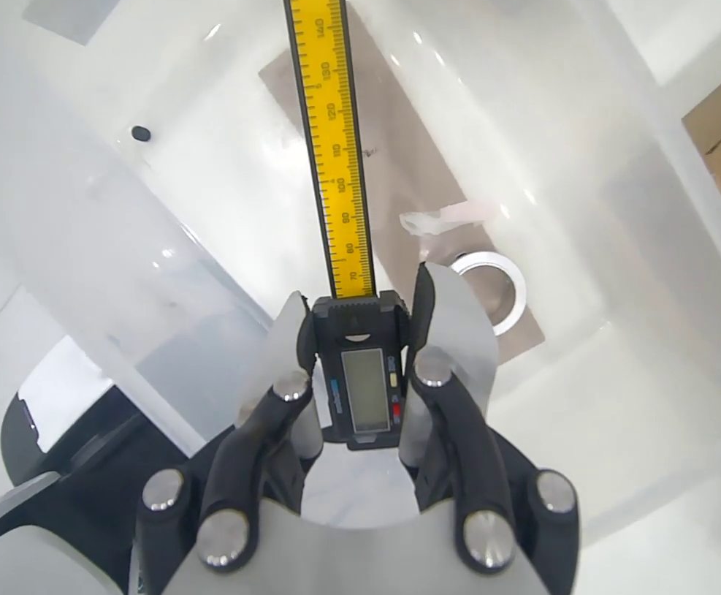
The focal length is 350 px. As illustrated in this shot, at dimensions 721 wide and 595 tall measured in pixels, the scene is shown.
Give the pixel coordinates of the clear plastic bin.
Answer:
(672, 113)

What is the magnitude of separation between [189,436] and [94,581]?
1.112 feet

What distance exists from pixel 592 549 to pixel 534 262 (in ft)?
0.745

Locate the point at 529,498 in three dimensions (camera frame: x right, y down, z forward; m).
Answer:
(0.033, 0.039, 0.065)

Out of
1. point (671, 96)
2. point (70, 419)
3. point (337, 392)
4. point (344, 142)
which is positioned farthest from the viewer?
point (70, 419)

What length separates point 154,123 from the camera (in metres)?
0.195

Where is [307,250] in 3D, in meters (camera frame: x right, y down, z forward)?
(-0.030, -0.027, 0.206)

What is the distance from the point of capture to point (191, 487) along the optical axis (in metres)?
0.069

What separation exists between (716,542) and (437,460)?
342 millimetres

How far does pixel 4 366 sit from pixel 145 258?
1.198m

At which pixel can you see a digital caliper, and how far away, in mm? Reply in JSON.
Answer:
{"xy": [328, 113], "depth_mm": 99}

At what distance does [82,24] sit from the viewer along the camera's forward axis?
0.436 ft

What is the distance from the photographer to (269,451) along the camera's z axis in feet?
0.247

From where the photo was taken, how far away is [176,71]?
0.616 feet

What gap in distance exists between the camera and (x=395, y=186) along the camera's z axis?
19.4 cm

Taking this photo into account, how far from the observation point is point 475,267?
7.86 inches

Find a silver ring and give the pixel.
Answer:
(494,287)

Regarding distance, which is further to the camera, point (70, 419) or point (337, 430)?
point (70, 419)

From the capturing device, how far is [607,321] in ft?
0.671

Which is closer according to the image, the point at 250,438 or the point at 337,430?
the point at 250,438
